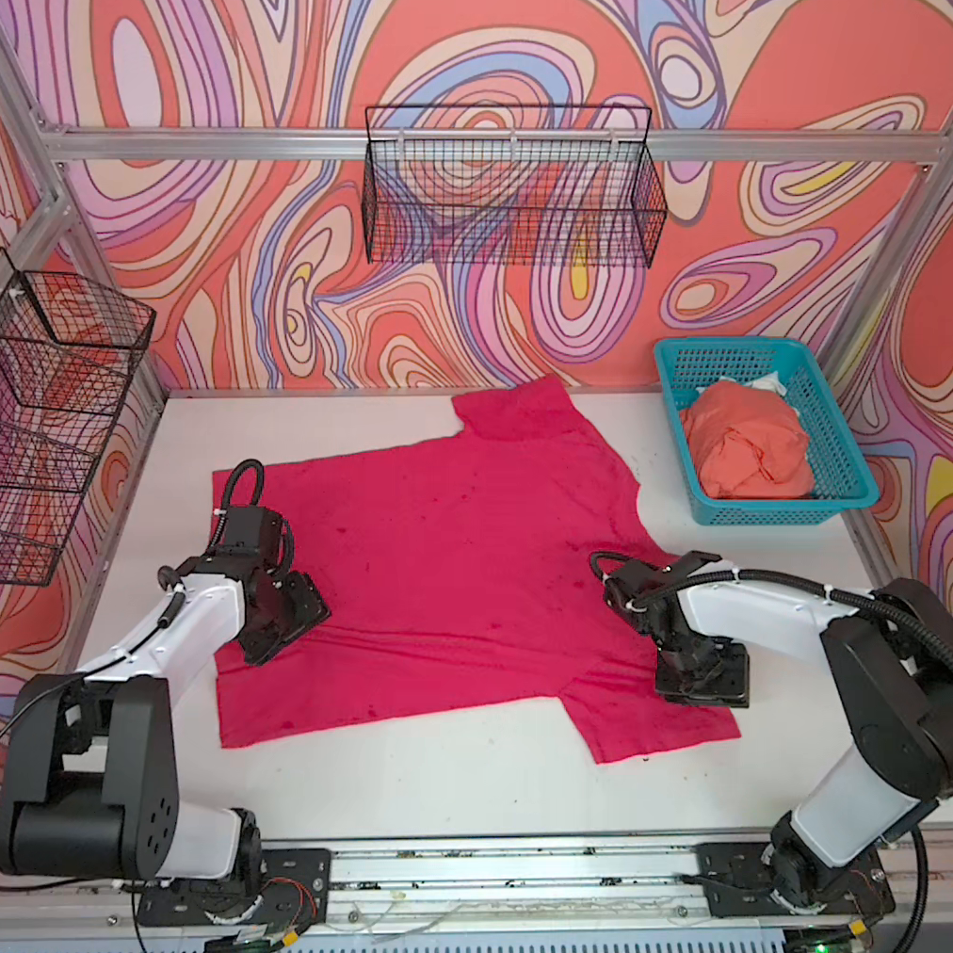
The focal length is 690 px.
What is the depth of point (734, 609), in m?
0.613
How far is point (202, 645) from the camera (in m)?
0.569
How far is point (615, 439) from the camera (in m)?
1.175
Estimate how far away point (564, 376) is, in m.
1.275
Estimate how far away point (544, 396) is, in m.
1.229
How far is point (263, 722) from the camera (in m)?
0.867
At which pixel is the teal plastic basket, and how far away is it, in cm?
(682, 369), 120.7 cm
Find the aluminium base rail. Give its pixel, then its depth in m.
(507, 917), 0.736 m
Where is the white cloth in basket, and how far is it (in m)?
(775, 388), 1.203 m
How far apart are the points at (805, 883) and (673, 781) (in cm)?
18.5
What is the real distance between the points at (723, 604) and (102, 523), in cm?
93.2
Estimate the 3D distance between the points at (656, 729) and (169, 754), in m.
0.590
